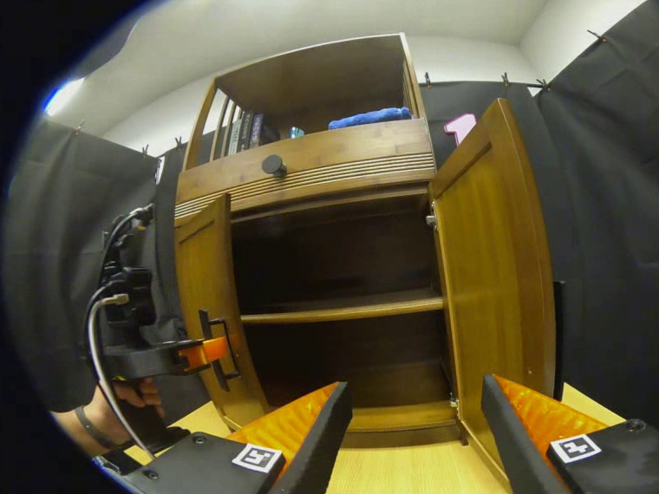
- In this picture, how far from the camera is the spot at x=329, y=341?
a) 87.4 cm
b) 47.2 cm
c) 25.5 cm
d) 162.0 cm
- a)
- The spot at x=323, y=185 — depth?
a) 50.0 cm
b) 23.2 cm
c) 107.8 cm
- a)
- What depth would a depth sensor at the camera report for the spot at x=318, y=76?
a) 330.0 cm
b) 124.6 cm
c) 76.5 cm
d) 202.7 cm
- c)
- Tell me the distance from the viewpoint to the spot at x=455, y=79.
a) 116.9 cm
b) 56.7 cm
c) 241.0 cm
d) 27.5 cm
- a)
- For this image, is the spot at x=316, y=81 less than 30 cm away from the camera?
a) No
b) Yes
- a)
- If you measured straight from the spot at x=316, y=81 to the spot at x=318, y=76 with a ruler, what would you get?
a) 1.2 cm
b) 2.5 cm
- b)
- Which object lies further away from the lens, the spot at x=629, y=163 or the spot at x=474, y=297?
a) the spot at x=474, y=297
b) the spot at x=629, y=163
- b)
